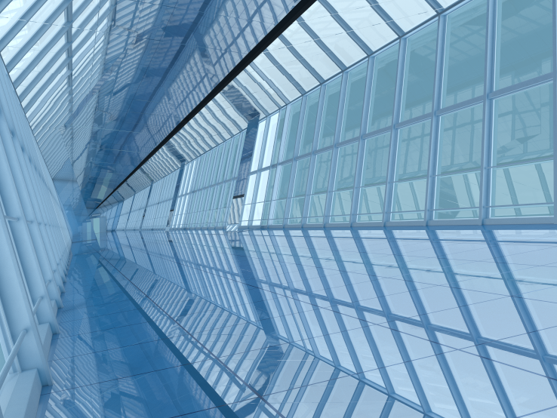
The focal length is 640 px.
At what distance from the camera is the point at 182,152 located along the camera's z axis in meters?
34.4

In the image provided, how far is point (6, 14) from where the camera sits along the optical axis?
10.7 metres

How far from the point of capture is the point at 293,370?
360 centimetres

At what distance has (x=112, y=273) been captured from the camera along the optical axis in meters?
12.3

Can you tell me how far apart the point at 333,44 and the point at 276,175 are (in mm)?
11960

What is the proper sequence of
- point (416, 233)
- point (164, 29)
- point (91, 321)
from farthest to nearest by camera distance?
point (416, 233) > point (164, 29) > point (91, 321)

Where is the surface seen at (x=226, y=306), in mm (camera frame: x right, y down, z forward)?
(-448, 787, 6180)

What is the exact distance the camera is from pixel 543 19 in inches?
1799

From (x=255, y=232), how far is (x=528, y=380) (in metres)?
20.1

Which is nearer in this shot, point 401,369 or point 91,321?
point 401,369

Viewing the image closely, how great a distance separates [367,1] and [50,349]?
23.7 feet

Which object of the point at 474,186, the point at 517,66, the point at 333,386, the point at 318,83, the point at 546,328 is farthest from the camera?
the point at 517,66

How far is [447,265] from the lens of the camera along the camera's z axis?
6873mm

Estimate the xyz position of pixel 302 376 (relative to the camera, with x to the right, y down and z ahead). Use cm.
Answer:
(12, 74, 346)

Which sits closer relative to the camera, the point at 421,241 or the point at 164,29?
the point at 421,241

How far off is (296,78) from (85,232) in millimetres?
10244

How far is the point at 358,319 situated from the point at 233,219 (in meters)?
21.8

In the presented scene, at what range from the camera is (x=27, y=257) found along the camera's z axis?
19.6 feet

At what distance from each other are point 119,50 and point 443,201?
2916cm

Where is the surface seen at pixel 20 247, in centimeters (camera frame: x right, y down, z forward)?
(-219, 28, 595)

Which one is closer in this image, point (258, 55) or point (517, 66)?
point (258, 55)

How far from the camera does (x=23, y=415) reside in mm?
3120

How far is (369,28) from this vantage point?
42.8 feet
